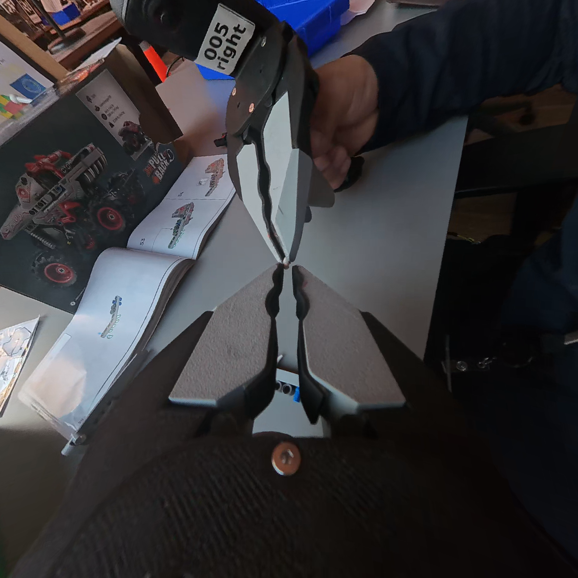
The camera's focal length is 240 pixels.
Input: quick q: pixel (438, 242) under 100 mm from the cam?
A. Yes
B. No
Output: B. No
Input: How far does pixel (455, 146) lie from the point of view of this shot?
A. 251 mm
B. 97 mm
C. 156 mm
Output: A. 251 mm
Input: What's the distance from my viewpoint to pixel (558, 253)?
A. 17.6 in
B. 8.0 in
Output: B. 8.0 in
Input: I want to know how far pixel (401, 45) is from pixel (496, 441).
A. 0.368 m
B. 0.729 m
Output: A. 0.368 m
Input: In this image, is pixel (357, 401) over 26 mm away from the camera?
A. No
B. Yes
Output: B. Yes
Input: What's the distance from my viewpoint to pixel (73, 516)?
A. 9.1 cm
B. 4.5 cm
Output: B. 4.5 cm
